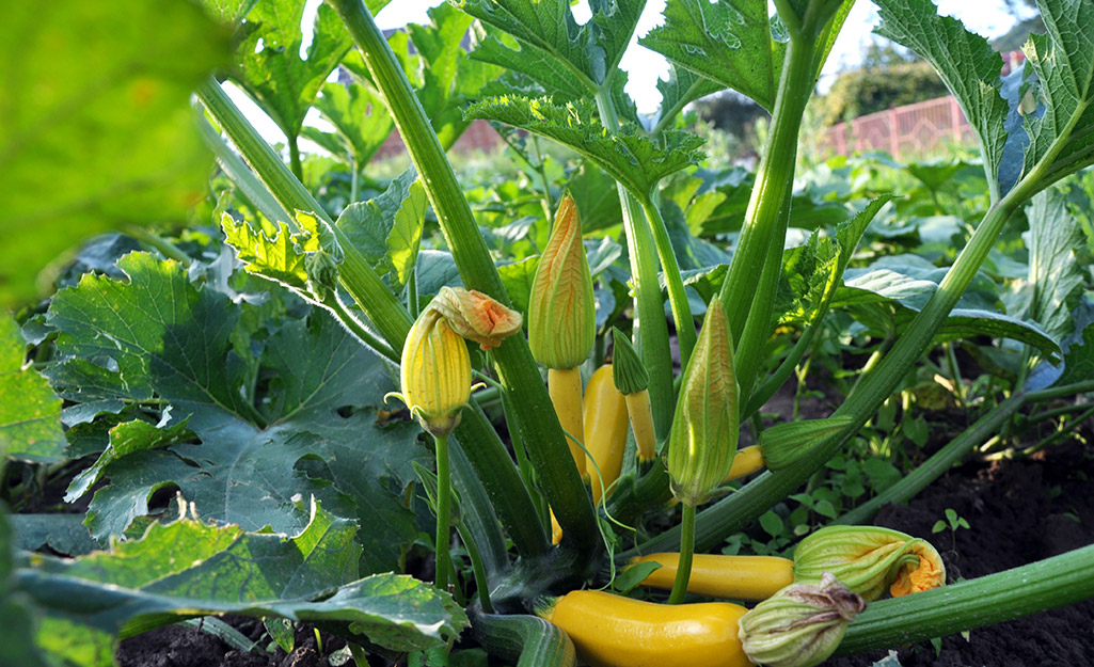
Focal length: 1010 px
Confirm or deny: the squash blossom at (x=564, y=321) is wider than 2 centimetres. yes
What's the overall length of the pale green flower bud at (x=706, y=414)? 13 centimetres
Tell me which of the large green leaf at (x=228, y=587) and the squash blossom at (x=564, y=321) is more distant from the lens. the squash blossom
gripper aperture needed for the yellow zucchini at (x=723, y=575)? 3 centimetres
